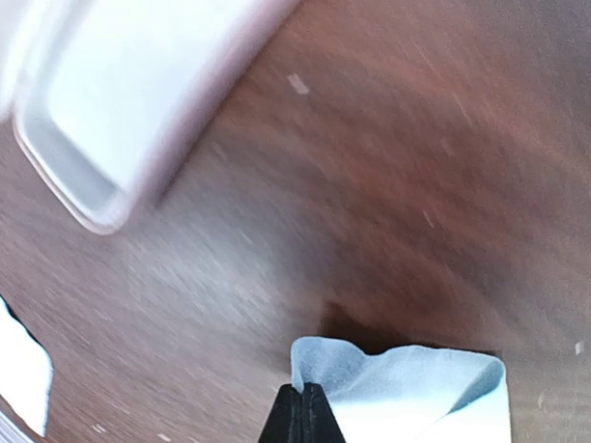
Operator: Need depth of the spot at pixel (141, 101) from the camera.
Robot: around 8.8 cm
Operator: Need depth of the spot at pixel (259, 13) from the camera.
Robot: around 7.4 cm
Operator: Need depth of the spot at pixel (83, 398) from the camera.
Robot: around 13.5 cm
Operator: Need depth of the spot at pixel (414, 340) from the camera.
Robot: around 9.2 cm
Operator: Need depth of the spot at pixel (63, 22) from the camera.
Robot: around 7.8 cm
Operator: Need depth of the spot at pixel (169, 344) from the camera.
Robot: around 11.0 cm
